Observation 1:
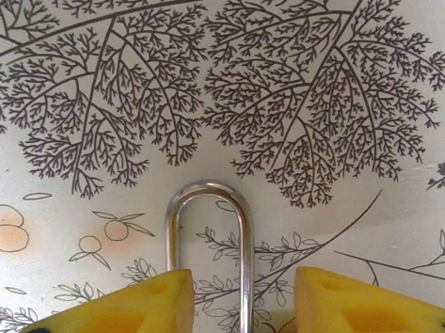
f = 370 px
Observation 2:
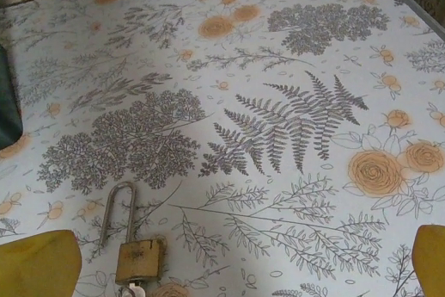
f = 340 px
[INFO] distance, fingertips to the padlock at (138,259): 0.161 metres
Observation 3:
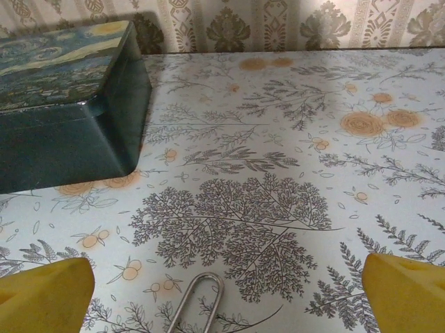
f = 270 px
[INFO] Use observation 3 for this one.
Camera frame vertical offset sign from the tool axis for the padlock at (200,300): down
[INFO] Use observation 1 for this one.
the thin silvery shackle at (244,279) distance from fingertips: 0.017 metres
